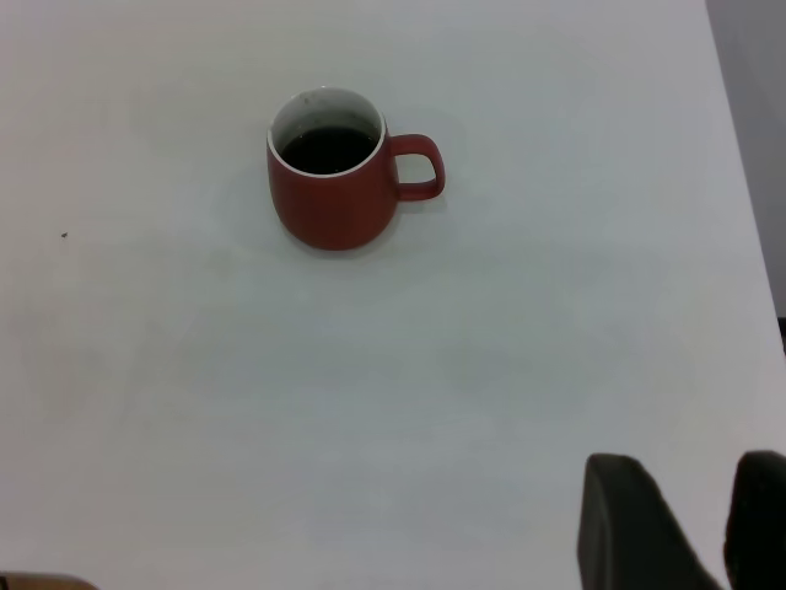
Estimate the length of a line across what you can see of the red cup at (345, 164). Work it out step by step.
Physical size ≈ 11.1 cm
Edge pixels: (298, 95), (386, 224)
Apparent size = √((386 − 298)² + (224 − 95)²) = 156 px
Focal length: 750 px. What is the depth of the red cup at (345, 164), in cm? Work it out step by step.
Depth = focal length × physical size / apparent size = 750 × 11.1 / 156 = 53.4 cm
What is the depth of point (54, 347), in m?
0.528
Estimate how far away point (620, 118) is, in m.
0.633
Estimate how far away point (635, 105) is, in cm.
64.1
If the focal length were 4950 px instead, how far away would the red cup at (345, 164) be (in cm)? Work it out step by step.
Depth = focal length × physical size / apparent size = 4950 × 11.1 / 156 = 352.2 cm
